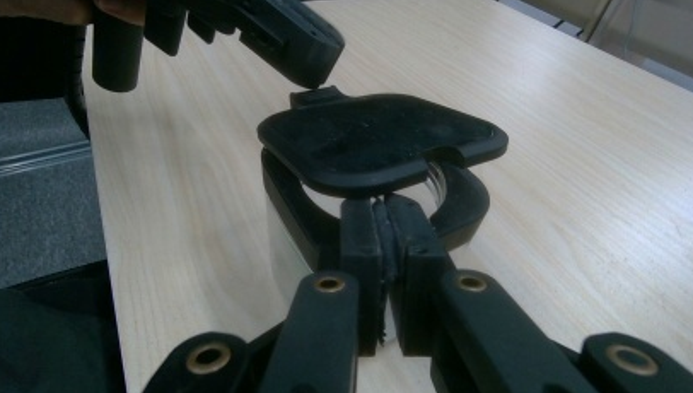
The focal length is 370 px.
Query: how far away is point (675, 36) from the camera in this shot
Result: ~128cm
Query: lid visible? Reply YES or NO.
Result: YES
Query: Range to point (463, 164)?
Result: ~14cm
